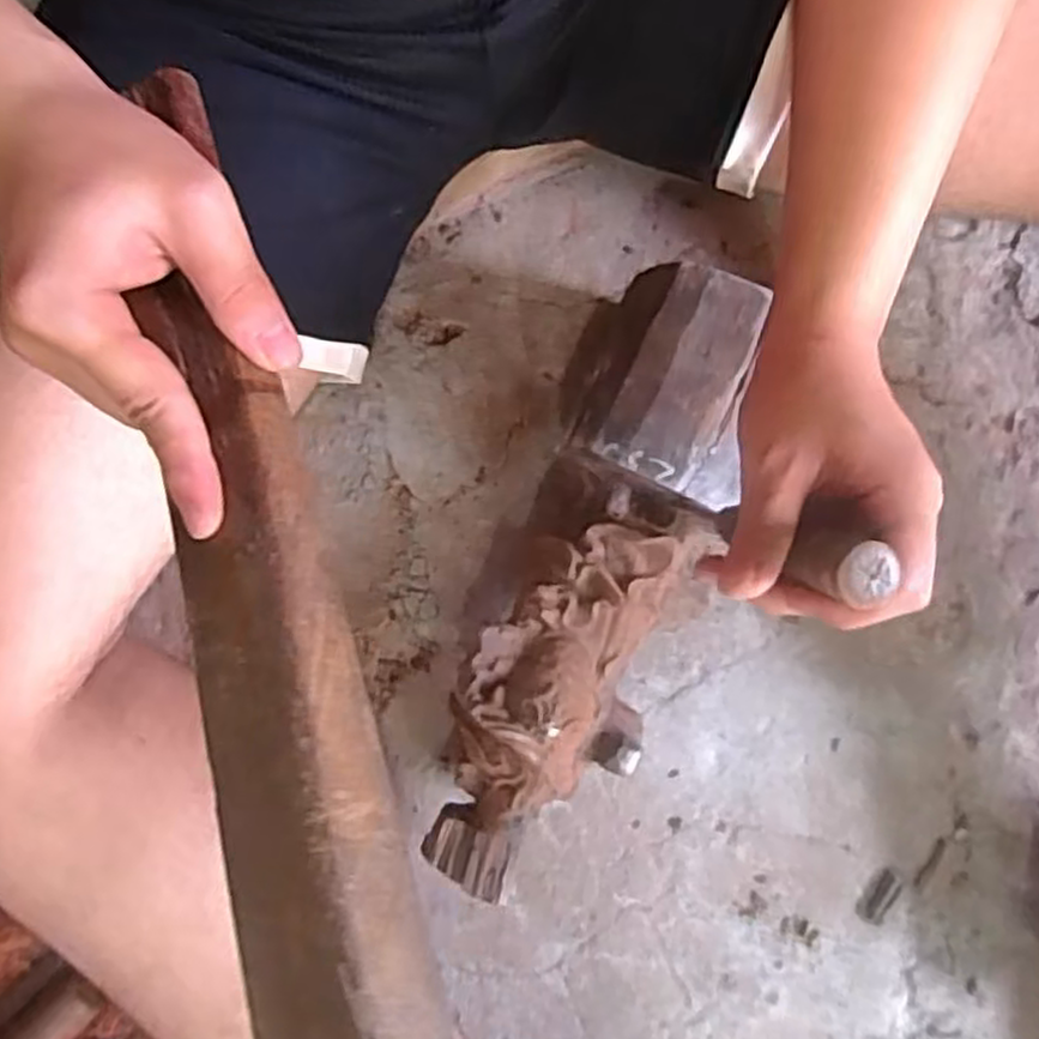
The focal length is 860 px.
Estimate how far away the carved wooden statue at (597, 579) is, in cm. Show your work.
Edges: (718, 268), (468, 894)
Real span ≈ 37.5 cm
Span in the image = √((718 - 468)² + (894 - 268)²) = 674 px
Distance from the camera = focal length · real span / span in the image = 860 · 37.5 / 674 = 47.8 cm
